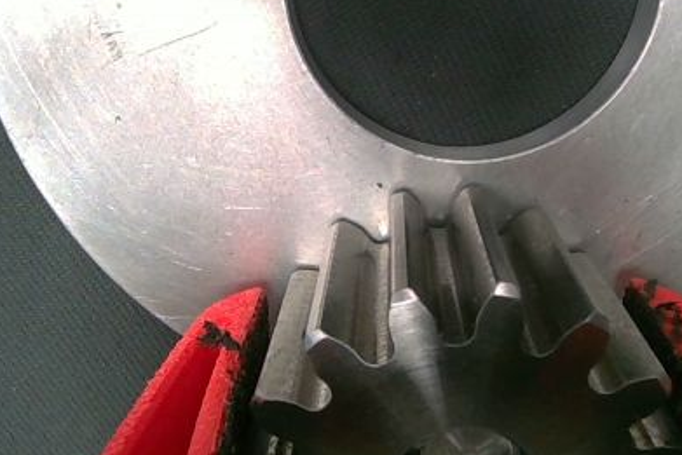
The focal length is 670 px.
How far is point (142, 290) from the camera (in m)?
0.100
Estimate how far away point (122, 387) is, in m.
0.111
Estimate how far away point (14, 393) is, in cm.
11.2
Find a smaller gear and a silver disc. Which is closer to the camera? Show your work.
Smaller gear: pixel (461, 391), depth ≈ 7.2 cm
Silver disc: pixel (171, 121), depth ≈ 9.3 cm
Comparison: 7.2 < 9.3
Closer to the camera: smaller gear
